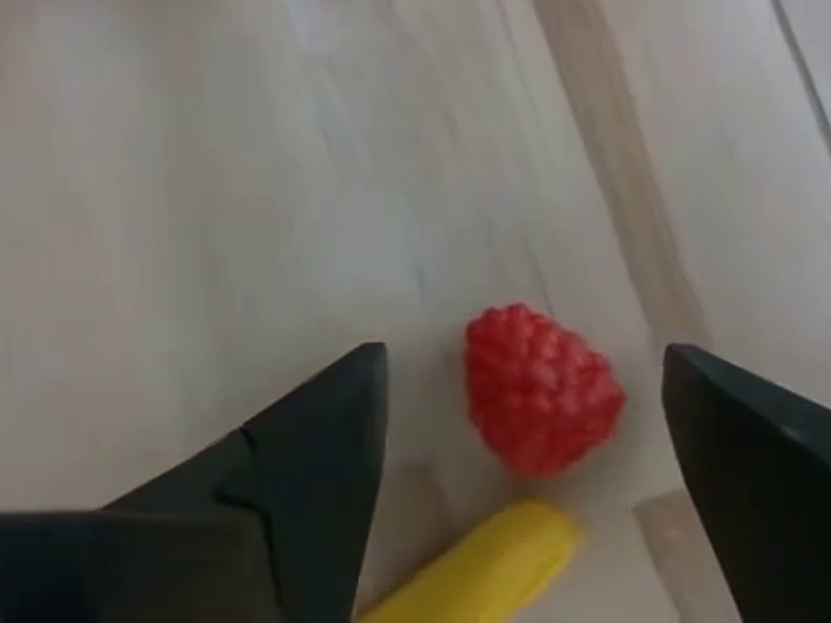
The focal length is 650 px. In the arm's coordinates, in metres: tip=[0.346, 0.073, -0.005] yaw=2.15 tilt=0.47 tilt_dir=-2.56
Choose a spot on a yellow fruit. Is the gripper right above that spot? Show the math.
Yellow fruit: pixel (469, 563)
Spot straight below the gripper: (545, 371)
Gap right in the picture ≈ -0.012 m
Gap up in the picture ≈ -0.029 m
Picture right, in the arm's axes = (cos(yaw), sin(yaw)) = (cos(2.15), sin(2.15)) = (-0.547, 0.837)
Picture up, in the arm's axes = (-sin(yaw), cos(yaw)) = (-0.837, -0.547)
Move = gap right · picture right + gap up · picture up = -0.012 · (-0.547, 0.837) + (-0.029) · (-0.837, -0.547) = (0.031, 0.006) m
New position = tip + move = (0.346, 0.073) + (0.031, 0.006) = (0.377, 0.079) m
Distance to move = √(0.031² + 0.006²) = 0.032 m
Lined up (within 0.02 m)? 0.032 ≥ 0.02, so no
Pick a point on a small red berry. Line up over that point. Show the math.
Small red berry: pixel (541, 389)
Spot straight below the gripper: (545, 371)
Gap right in the picture ≈ 0.000 m
Gap up in the picture ≈ -0.002 m
Picture right, in the arm's axes = (cos(yaw), sin(yaw)) = (cos(2.15), sin(2.15)) = (-0.547, 0.837)
Picture up, in the arm's axes = (-sin(yaw), cos(yaw)) = (-0.837, -0.547)
Move = gap right · picture right + gap up · picture up = 0.000 · (-0.547, 0.837) + (-0.002) · (-0.837, -0.547) = (0.002, 0.001) m
New position = tip + move = (0.346, 0.073) + (0.002, 0.001) = (0.348, 0.074) m
Distance to move = √(0.002² + 0.001²) = 0.002 m
Lined up already (within 0.02 m)? 0.002 < 0.02, so yes
